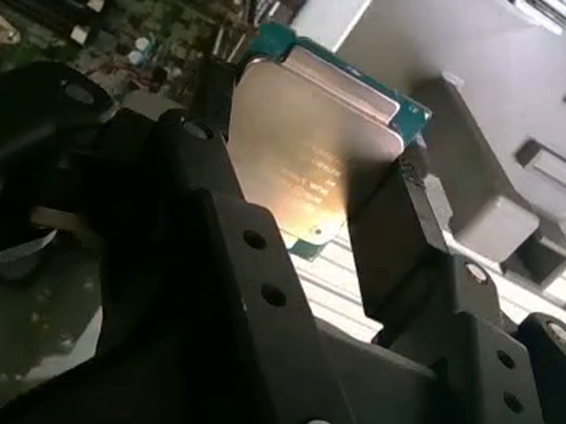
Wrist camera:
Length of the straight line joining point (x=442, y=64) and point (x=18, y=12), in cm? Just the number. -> 24.4
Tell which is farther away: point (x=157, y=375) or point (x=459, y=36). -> point (x=459, y=36)
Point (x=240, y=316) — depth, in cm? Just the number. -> 7.3
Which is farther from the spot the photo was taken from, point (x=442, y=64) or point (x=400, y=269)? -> point (x=442, y=64)
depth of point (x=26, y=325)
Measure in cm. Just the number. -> 36.2
